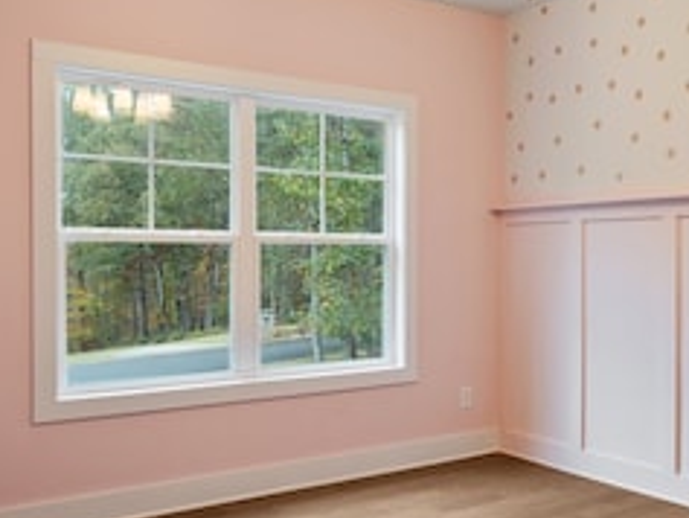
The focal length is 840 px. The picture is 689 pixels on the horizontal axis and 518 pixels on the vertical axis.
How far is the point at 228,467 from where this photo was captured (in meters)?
4.33

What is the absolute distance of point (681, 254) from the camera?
12.7 feet

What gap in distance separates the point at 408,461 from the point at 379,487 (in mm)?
420

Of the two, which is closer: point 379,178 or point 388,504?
point 388,504

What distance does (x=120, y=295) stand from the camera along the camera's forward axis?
4224 millimetres

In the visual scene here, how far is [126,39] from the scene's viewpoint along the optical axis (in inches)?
163

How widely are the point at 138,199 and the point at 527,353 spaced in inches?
90.0

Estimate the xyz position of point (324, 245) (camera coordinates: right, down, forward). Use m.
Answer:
(-0.07, -0.06, 4.71)

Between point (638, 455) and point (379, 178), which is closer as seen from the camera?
point (638, 455)

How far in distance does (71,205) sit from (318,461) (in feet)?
5.66

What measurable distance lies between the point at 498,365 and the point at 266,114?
2013 mm

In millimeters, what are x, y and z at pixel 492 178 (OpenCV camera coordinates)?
(934, -489, 5104)

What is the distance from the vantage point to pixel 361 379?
4663mm

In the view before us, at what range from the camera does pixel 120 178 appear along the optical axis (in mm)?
4227

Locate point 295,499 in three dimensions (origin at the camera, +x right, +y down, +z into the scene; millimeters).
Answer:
(-210, 1197, 4281)

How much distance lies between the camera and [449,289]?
16.2 ft

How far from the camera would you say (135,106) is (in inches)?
168

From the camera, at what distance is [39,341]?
3.97 metres

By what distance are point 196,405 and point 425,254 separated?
1.50 m

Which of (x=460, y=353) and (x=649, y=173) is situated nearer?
(x=649, y=173)

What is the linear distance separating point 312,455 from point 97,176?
1725 mm
